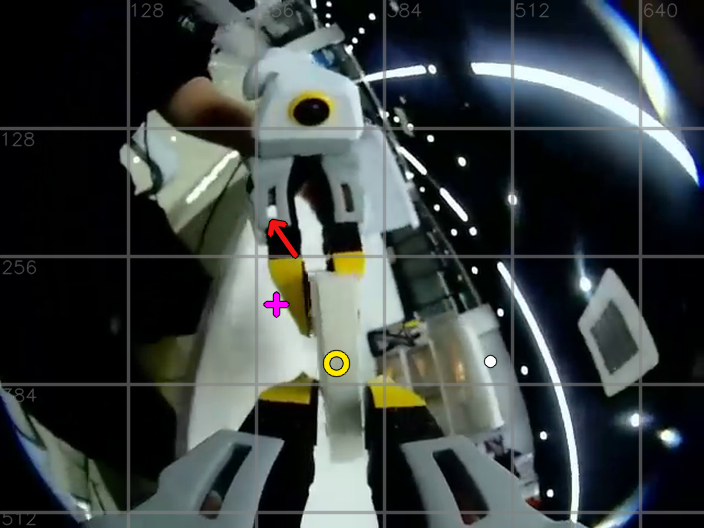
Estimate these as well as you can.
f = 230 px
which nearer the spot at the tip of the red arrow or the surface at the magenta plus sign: The spot at the tip of the red arrow.
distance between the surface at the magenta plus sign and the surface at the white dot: 222 inches.
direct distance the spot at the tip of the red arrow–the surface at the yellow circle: 4 inches.
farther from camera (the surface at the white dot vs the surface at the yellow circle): The surface at the white dot.
